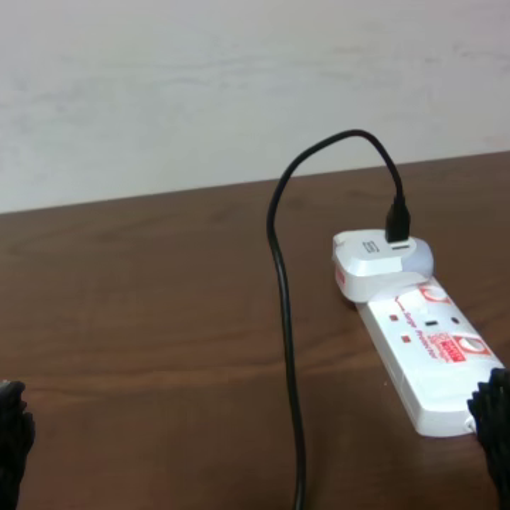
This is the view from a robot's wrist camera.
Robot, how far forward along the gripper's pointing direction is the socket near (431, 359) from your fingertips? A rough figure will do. 16 cm.
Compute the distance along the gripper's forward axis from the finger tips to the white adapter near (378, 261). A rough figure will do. 22 cm.
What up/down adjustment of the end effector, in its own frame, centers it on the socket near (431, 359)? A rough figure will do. Down by 11 cm.
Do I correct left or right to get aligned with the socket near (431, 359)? Right.
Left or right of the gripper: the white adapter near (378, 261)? Right.
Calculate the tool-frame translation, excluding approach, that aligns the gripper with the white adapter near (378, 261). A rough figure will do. Right by 10 cm / down by 7 cm.
